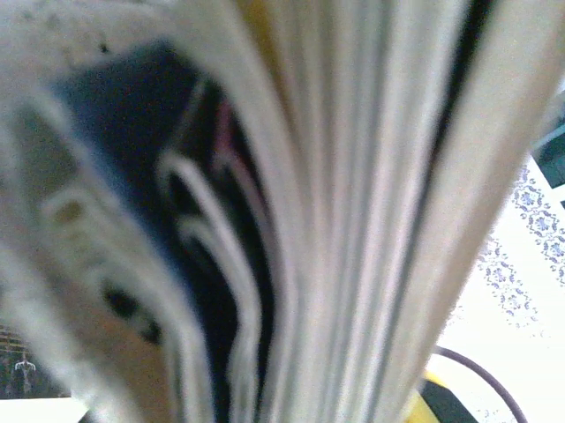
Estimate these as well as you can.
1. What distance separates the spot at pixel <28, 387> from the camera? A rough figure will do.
0.38m
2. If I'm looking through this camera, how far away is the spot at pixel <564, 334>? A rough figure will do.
0.44m
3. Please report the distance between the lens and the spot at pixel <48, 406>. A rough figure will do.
0.41m
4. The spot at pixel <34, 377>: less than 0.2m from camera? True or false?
False
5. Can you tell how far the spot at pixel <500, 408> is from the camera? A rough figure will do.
0.47m
